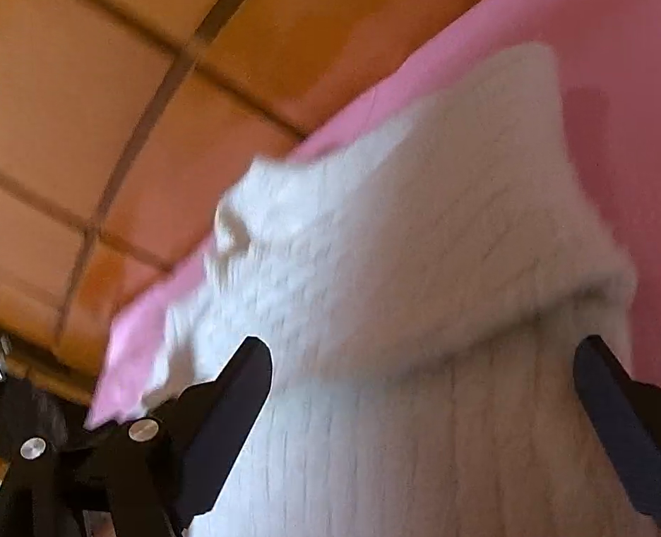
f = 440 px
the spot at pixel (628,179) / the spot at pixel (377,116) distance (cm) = 23.1
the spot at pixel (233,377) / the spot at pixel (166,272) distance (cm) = 66.5
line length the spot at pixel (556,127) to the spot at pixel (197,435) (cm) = 17.1
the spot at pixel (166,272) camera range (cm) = 71.4
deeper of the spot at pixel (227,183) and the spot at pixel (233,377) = spot at pixel (227,183)
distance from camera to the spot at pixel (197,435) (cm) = 8.3
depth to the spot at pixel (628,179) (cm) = 14.4
